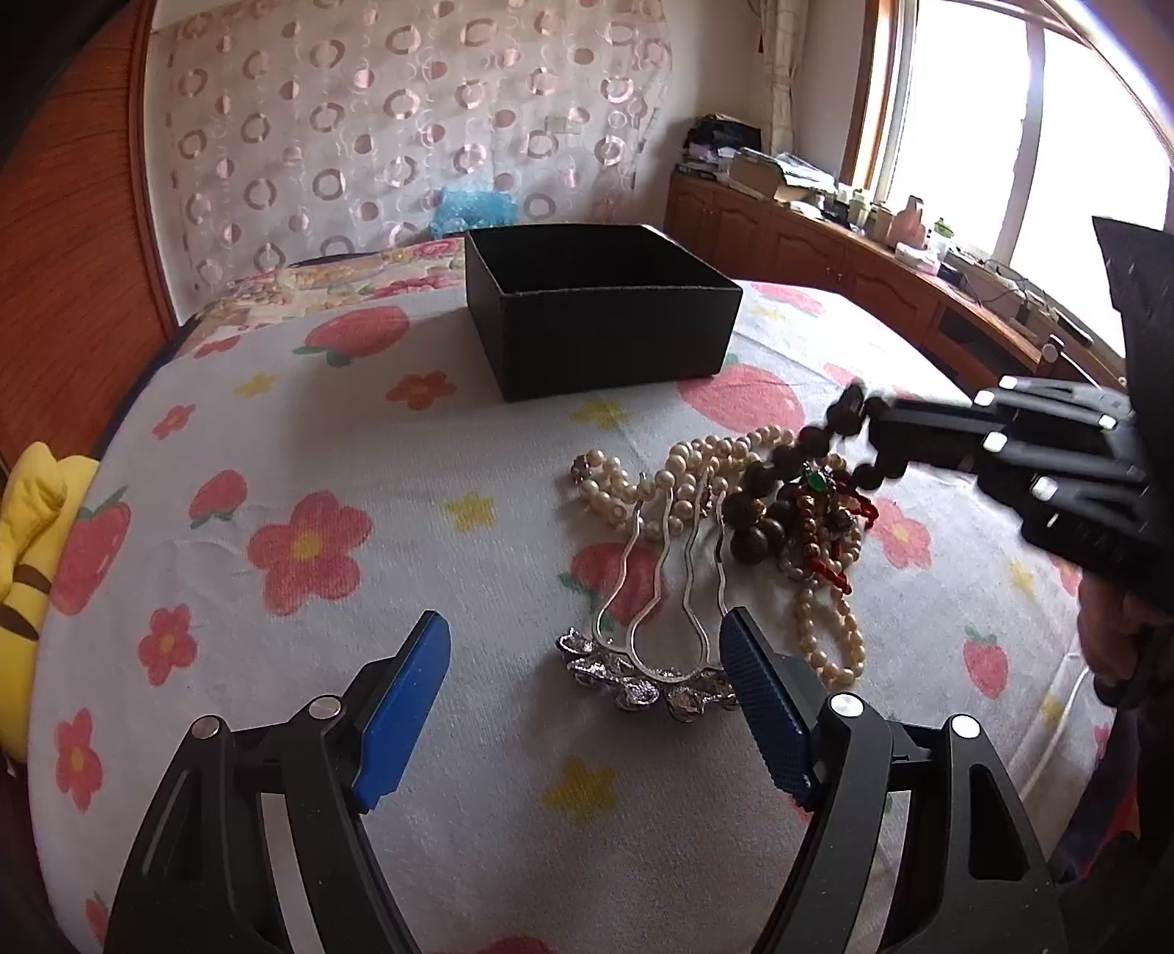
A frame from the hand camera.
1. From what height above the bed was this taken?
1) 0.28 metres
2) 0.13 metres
2
